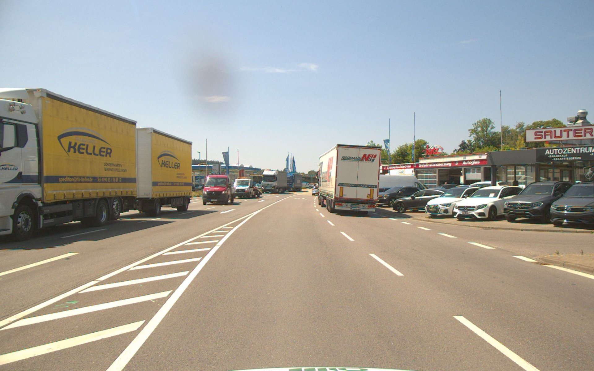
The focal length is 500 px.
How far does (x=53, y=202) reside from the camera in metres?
14.5

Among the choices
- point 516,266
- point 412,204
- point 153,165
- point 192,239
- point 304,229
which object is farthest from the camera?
point 412,204

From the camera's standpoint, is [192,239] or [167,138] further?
[167,138]

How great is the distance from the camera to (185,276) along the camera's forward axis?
28.3ft

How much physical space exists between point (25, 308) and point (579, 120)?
70.3 m

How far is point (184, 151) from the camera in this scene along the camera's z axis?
2913cm

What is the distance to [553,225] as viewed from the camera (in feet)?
65.9

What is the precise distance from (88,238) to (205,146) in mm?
59411

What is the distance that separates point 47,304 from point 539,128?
92.3 ft

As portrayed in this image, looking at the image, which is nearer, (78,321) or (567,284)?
(78,321)

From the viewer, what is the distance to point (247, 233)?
16.4 metres

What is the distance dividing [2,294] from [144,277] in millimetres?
2049

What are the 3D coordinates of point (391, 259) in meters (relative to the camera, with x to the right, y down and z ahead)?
(2.05, 1.67, 11.37)

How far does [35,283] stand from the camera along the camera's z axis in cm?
786

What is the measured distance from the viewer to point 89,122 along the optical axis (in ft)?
55.4

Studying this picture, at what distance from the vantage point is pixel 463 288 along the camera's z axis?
317 inches

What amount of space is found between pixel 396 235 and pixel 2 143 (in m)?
12.0

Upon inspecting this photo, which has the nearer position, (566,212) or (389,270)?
(389,270)

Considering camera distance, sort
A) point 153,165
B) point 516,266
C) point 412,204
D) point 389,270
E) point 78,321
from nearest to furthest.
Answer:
point 78,321
point 389,270
point 516,266
point 153,165
point 412,204

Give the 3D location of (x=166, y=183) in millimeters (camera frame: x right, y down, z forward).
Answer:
(-6877, 58, 25331)

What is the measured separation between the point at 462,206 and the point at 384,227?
18.7 feet

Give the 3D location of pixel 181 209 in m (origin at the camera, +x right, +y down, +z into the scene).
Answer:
(-7.08, 1.50, 29.46)

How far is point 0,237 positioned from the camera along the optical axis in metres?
12.1
